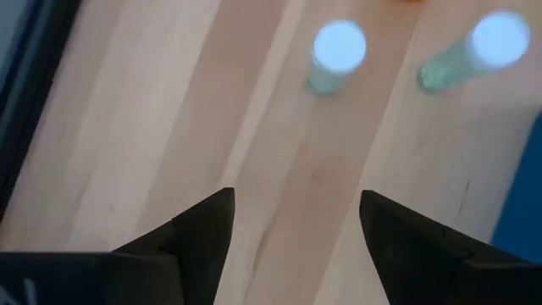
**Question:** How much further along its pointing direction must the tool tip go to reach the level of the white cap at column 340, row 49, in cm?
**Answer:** approximately 4.5 cm

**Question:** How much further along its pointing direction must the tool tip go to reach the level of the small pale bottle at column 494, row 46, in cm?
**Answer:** approximately 4.5 cm

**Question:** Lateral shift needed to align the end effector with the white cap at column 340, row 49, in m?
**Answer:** right by 0.022 m

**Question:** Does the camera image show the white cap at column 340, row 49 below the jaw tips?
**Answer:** no

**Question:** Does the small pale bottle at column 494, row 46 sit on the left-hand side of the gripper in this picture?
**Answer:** no

